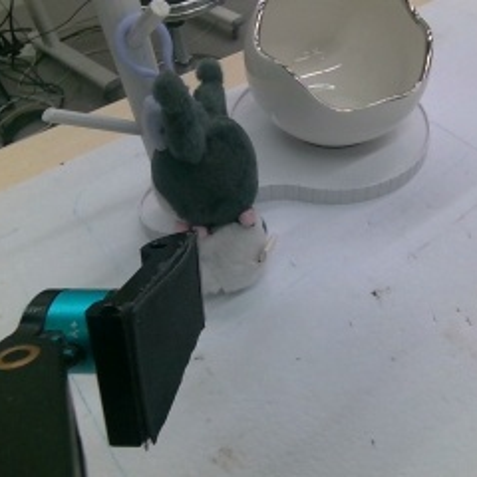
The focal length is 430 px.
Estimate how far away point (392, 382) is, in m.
0.239
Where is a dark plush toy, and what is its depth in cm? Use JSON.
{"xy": [205, 163], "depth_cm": 21.2}
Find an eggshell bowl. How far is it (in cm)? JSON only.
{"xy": [336, 52], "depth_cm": 36.0}
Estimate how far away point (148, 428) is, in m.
0.074
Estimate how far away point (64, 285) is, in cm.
27.5
